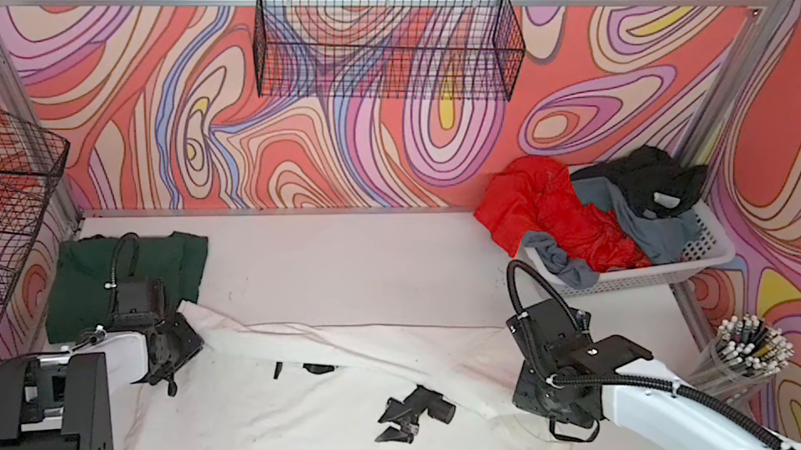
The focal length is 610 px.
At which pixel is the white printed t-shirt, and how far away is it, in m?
(395, 438), 0.927 m
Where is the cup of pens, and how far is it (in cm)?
(746, 352), 81.9 cm
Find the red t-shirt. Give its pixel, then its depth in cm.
(518, 199), 109.4 cm
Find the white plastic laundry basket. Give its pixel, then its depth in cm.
(710, 242), 109.2 cm
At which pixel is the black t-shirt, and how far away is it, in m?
(650, 175), 1.141 m
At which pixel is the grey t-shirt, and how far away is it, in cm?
(654, 235), 108.9 cm
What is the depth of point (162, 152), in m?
1.183
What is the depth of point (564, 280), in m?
1.002
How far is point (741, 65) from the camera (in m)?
1.026
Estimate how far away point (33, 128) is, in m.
1.089
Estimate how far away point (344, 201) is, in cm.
127.9
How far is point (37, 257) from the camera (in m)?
1.170
